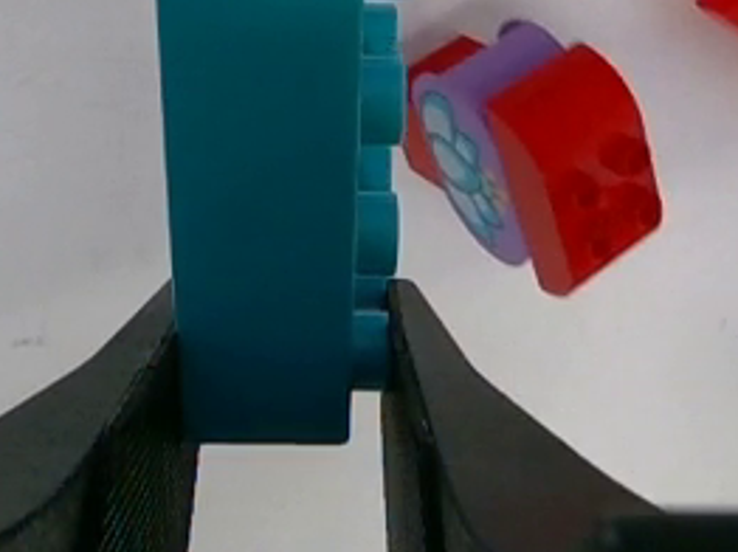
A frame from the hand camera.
Q1. Moving the red brick @ (567, 156) toward the teal brick @ (266, 128): is that a move to the left or to the right in this view?
A1. left

Q2. Compared with the teal brick @ (266, 128), is the red brick @ (567, 156) farther from the camera or closer to it?
A2. farther

Q3. Is the red brick @ (567, 156) narrow enough to be grasped by fingers that can open only to 4.7 inches? (yes/no)
A3. yes

